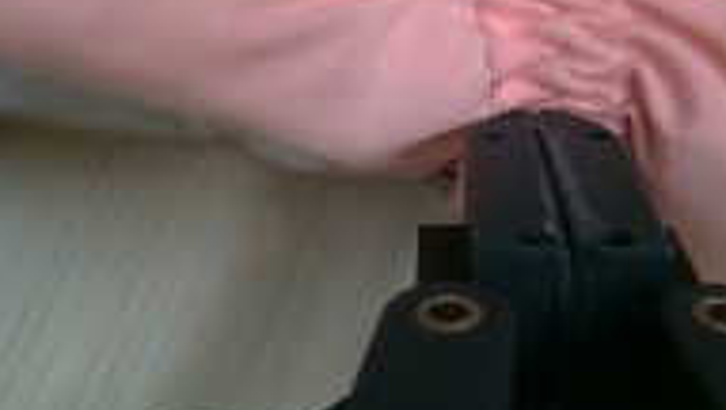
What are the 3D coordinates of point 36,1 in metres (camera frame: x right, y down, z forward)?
(-0.044, -0.028, 0.115)

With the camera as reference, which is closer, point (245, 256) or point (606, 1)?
point (606, 1)

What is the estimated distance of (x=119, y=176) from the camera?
0.425ft

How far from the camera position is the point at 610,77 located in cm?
10.9

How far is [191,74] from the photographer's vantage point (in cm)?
12.0

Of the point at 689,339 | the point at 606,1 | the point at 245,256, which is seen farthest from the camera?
the point at 245,256

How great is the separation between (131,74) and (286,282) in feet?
0.125

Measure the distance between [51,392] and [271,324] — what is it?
0.031 meters

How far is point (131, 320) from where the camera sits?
125 mm

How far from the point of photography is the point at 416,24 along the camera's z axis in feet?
0.343

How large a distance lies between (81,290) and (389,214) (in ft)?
0.150

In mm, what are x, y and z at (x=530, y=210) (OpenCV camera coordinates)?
(18, 1, 85)

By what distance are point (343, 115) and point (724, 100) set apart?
5.2 cm

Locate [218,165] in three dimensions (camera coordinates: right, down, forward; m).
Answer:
(-0.022, -0.006, 0.132)

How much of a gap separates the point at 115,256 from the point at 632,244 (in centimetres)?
7.9

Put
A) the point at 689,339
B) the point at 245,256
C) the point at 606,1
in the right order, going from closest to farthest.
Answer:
1. the point at 689,339
2. the point at 606,1
3. the point at 245,256

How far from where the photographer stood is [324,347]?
12.8cm

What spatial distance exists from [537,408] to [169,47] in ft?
0.234

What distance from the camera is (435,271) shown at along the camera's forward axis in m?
0.091

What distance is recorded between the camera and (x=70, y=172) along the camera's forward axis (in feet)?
0.422

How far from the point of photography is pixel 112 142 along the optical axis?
0.131 meters

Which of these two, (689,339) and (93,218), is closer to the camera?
(689,339)

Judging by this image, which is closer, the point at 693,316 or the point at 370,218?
the point at 693,316
